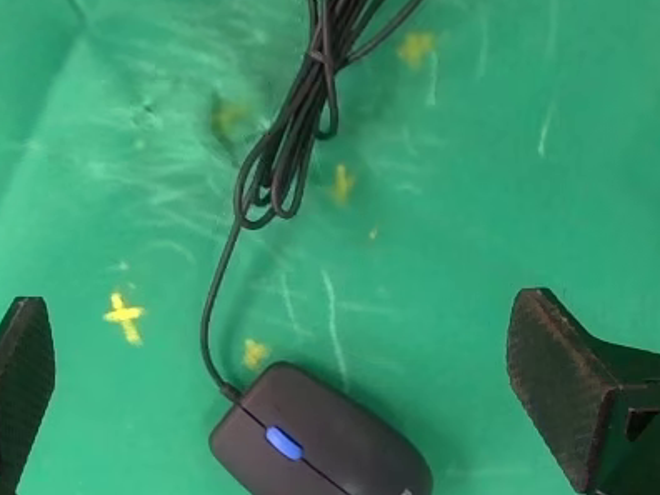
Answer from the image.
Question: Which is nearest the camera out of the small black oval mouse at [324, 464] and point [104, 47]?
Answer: point [104, 47]

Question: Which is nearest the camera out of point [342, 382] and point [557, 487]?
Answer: point [342, 382]

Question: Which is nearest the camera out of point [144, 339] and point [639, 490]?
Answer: point [639, 490]

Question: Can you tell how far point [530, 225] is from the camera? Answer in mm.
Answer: 330

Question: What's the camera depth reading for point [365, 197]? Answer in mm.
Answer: 299

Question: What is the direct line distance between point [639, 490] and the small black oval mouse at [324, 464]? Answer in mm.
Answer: 224

